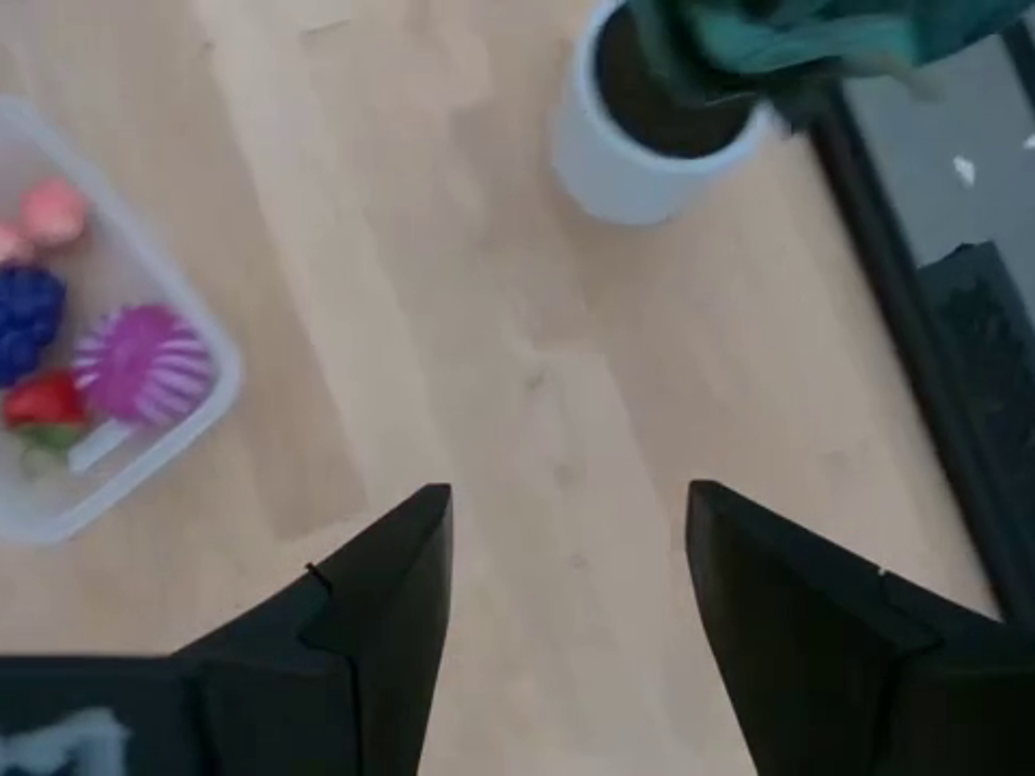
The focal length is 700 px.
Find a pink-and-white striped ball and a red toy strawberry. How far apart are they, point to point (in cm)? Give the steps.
Pink-and-white striped ball: at (145, 369), depth ≈ 29.8 cm
Red toy strawberry: at (46, 417), depth ≈ 30.3 cm
Difference in the image plane ≈ 5.1 cm
Depth difference = 30.3 - 29.8 = 0.5 cm
Straight-line distance = √(difference in the image plane² + depth difference²) = √(5.1² + 0.5²) = 5.1 cm
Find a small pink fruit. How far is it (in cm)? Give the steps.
Location: (54, 203)
Edges: (54, 179), (54, 246)
Span in pixels = 246 - 179 = 67 px
True span ≈ 3.1 cm
Depth = focal length · true span / span in pixels = 700 · 3.1 / 67 = 32.4 cm
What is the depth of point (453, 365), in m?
0.36
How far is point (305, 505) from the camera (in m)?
0.34
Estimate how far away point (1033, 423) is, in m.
0.70
